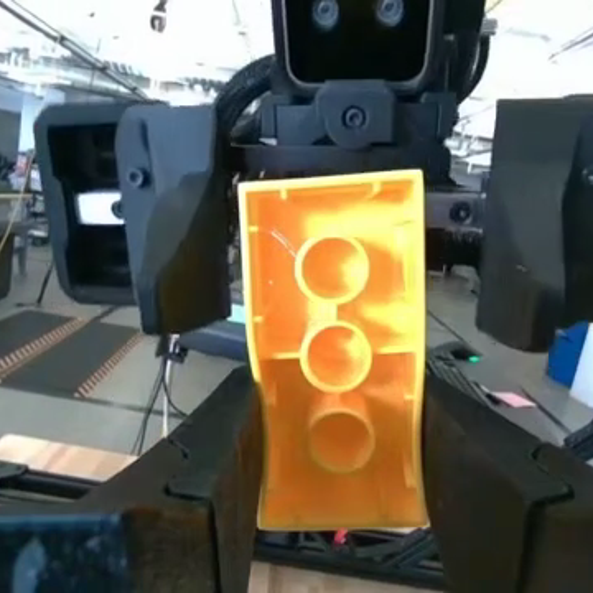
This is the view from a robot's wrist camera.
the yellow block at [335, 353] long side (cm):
6.5
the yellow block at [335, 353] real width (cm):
3.1
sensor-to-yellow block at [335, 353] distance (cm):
9.5
